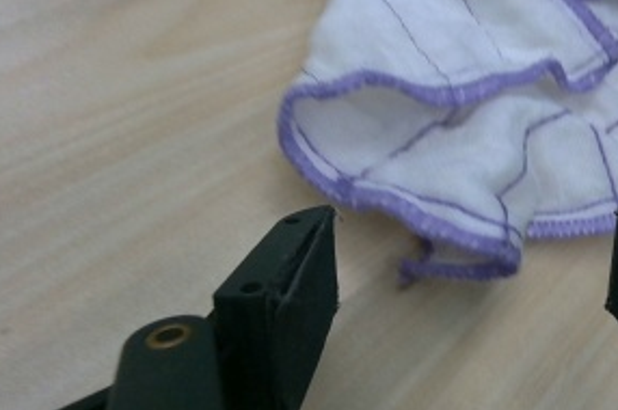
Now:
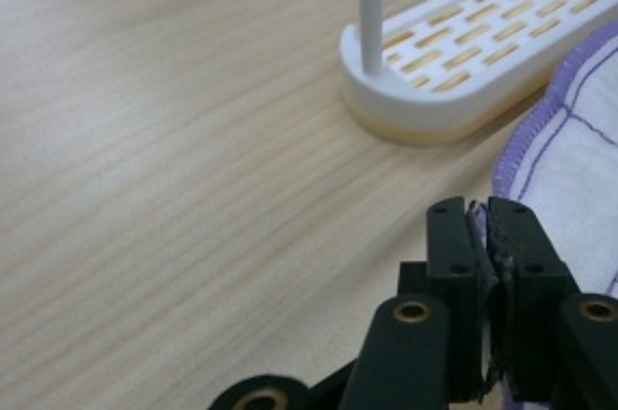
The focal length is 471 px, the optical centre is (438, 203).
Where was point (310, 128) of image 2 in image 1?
out of view
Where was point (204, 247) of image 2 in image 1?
out of view
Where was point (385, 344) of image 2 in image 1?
on the gripper
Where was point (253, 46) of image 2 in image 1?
out of view
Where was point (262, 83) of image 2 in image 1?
out of view
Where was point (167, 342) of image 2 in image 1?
out of view
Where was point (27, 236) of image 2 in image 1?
out of view
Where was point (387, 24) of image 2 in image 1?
out of view
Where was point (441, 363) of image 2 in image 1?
on the gripper
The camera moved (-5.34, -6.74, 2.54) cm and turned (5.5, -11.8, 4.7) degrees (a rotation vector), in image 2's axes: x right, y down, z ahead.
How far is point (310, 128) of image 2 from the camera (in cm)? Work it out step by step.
Match in image 1: out of view, so can't triangulate
Estimated depth ≈ 19.1 cm
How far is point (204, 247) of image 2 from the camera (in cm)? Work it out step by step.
Match in image 1: out of view, so can't triangulate
Estimated depth ≈ 15.7 cm
